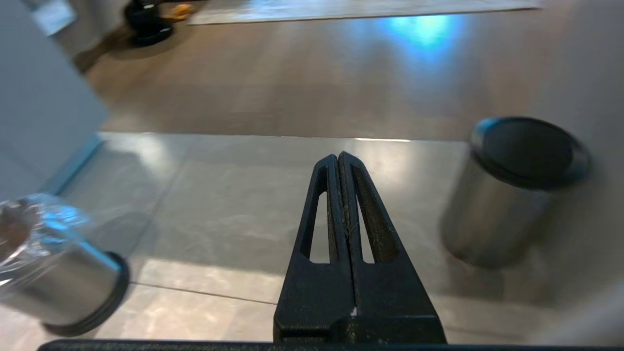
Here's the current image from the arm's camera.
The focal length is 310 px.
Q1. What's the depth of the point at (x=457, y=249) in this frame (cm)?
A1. approx. 75.2 cm

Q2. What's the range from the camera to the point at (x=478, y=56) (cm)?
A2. approx. 135.8 cm

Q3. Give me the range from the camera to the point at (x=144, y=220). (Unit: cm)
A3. approx. 95.6 cm

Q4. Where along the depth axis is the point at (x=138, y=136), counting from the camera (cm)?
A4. approx. 122.8 cm

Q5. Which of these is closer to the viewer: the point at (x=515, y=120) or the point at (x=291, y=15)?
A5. the point at (x=515, y=120)

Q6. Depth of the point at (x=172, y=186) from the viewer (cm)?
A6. approx. 103.2 cm

